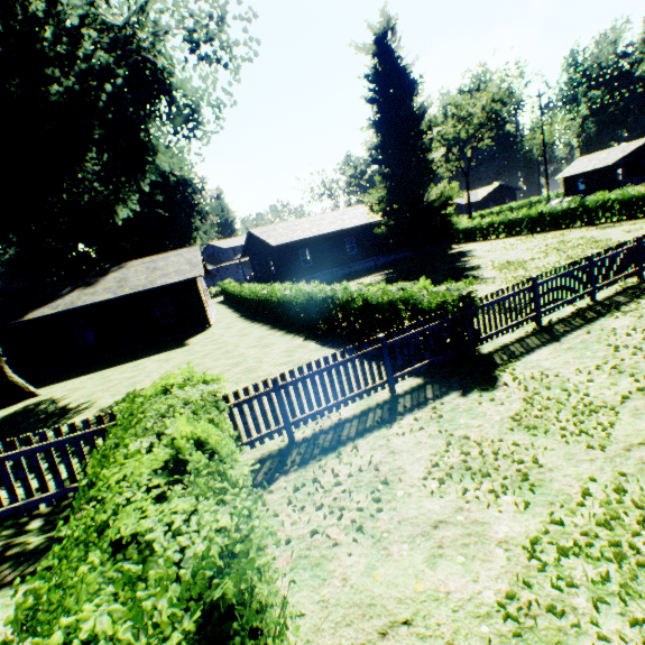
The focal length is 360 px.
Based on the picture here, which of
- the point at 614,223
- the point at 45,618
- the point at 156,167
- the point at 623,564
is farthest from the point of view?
the point at 614,223

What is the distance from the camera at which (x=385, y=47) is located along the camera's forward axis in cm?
3068

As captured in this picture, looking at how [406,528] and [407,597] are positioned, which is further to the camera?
[406,528]

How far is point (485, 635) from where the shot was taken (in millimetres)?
3076

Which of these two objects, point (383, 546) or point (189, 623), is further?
point (383, 546)

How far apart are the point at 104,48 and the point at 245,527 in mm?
19626

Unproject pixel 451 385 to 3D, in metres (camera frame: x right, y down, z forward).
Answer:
(2.79, 1.37, 7.82)

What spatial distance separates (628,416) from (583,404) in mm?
589

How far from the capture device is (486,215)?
65.5m

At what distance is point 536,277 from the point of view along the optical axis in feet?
32.0

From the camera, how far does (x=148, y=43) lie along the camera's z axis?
678 inches

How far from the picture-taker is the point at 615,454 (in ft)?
15.7

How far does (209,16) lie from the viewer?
16.0m

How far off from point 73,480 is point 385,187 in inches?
1268

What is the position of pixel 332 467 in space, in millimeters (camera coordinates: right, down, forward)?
(159, 2377, 5817)

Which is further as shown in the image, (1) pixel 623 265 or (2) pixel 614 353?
(1) pixel 623 265

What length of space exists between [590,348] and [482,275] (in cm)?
1179

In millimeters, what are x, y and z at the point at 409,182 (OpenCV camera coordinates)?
(7653, -12292, 32143)

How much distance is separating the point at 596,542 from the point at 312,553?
306 cm

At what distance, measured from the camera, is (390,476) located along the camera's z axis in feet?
17.7

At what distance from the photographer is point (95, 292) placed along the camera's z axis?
22654 mm

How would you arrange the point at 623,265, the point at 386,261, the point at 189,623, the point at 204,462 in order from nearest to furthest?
1. the point at 189,623
2. the point at 204,462
3. the point at 623,265
4. the point at 386,261

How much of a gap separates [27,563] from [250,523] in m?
4.87
